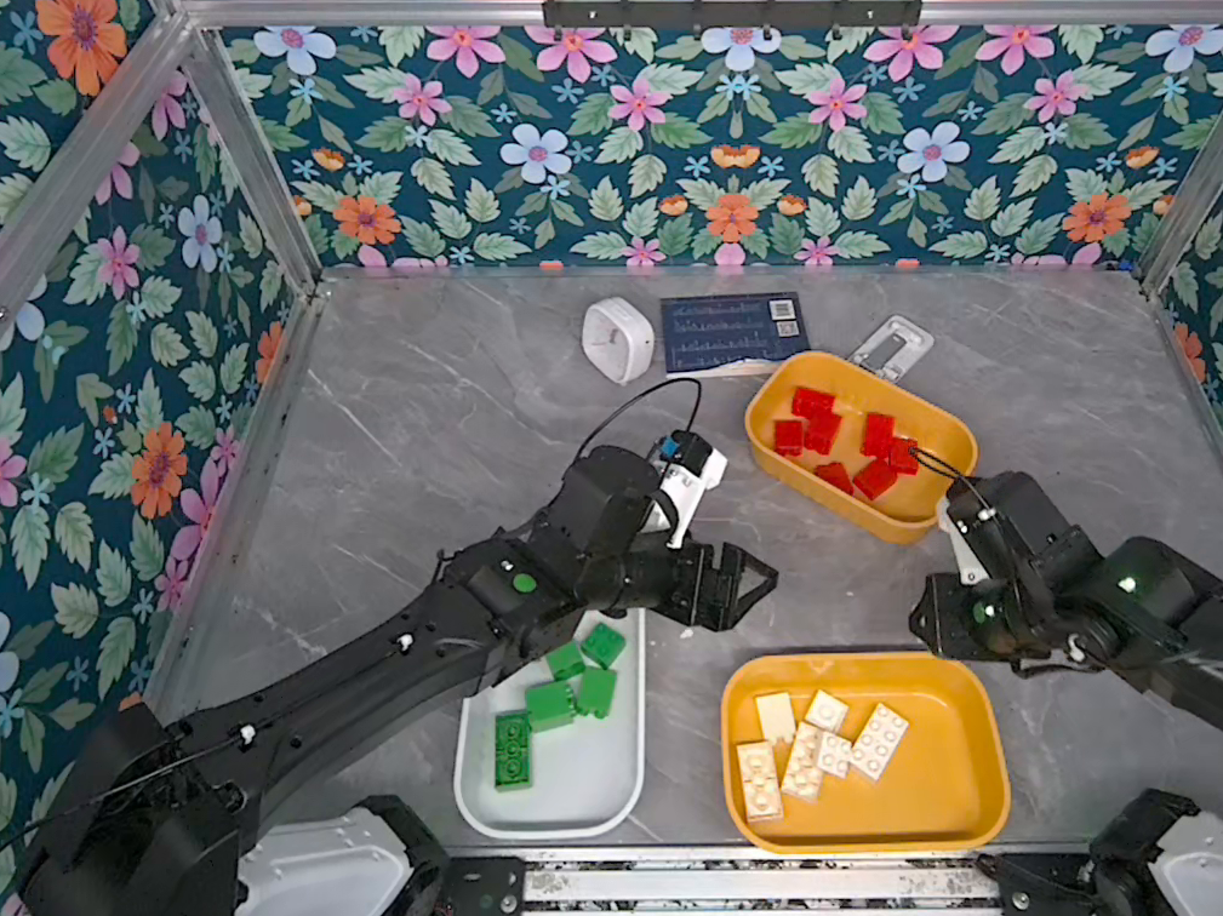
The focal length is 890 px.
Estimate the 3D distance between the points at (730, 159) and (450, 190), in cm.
36.6
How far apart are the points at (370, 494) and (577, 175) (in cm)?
46.7
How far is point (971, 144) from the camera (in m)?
1.113
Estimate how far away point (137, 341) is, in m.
0.913
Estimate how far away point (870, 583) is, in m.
0.943
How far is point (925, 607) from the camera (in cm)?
76.5
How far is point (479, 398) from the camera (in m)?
1.094
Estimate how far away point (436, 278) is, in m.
1.240
